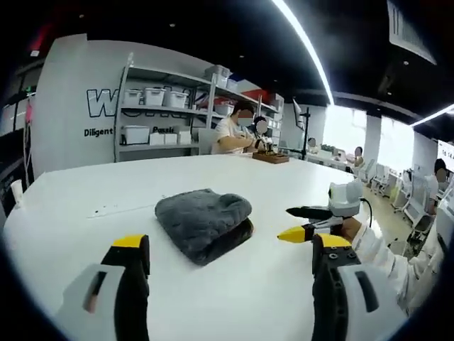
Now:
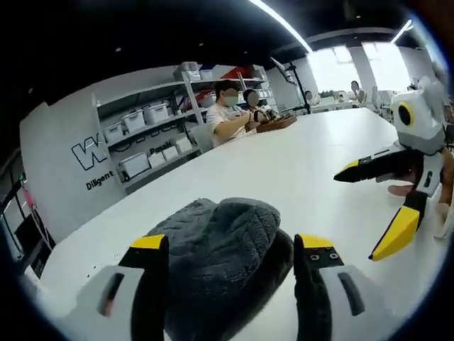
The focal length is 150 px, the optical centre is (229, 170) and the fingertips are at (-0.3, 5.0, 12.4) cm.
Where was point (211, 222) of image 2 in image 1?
[218, 201]
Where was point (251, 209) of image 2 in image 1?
[242, 201]
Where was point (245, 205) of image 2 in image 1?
[240, 199]
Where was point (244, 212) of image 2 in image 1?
[238, 201]
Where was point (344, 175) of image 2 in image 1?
[292, 211]
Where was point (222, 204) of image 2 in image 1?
[228, 194]
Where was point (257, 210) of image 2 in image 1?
[244, 202]
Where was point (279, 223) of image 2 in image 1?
[249, 213]
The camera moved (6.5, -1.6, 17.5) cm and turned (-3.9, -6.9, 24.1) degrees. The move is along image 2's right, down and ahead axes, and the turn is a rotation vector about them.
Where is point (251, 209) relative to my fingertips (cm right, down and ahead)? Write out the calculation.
In image 1: (242, 201)
Lens distortion: small
Corrected for the turn = (242, 201) rotated by (3.9, 6.9, -24.1) degrees = (269, 179)
Shift in y = 179 − 209 = -30 px
Pixels from centre = 179 − 170 = 9 px
Depth = (focal length × move down − pixels from centre × move ahead) ÷ shift = (150 × (-1.6) − 9 × 17.5) ÷ (-30) = (-240 − 157.5) ÷ (-30) = -397.5 ÷ (-30) = 13.2 cm
Right of the camera = (x − centre x) × depth ÷ focal length = (251 − 229) × 13.2 ÷ 150 = 1.9 cm
Down from the camera = (y − centre y) × depth ÷ focal length = (209 − 170) × 13.2 ÷ 150 = 3.4 cm
From the fingertips = (right, down, depth) − fingertips = (1.9, 3.4, 13.2) − (-0.3, 5.0, 12.4) = (2.2, -1.6, 0.8) cm
Would closing now pinch that exact spot? maybe
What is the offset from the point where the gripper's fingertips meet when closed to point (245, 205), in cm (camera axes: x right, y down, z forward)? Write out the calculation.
In image 1: (240, 199)
Lens distortion: small
Corrected for the turn = (240, 199) rotated by (3.9, 6.9, -24.1) degrees = (267, 178)
Shift in y = 178 − 205 = -27 px
Pixels from centre = 178 − 170 = 8 px
Depth = (focal length × move down − pixels from centre × move ahead) ÷ shift = (150 × (-1.6) − 8 × 17.5) ÷ (-27) = (-240 − 140) ÷ (-27) = -380 ÷ (-27) = 14.1 cm
Right of the camera = (x − centre x) × depth ÷ focal length = (245 − 229) × 14.1 ÷ 150 = 1.5 cm
Down from the camera = (y − centre y) × depth ÷ focal length = (205 − 170) × 14.1 ÷ 150 = 3.3 cm
From the fingertips = (right, down, depth) − fingertips = (1.5, 3.3, 14.1) − (-0.3, 5.0, 12.4) = (1.8, -1.7, 1.7) cm
Would closing now pinch that exact spot? no
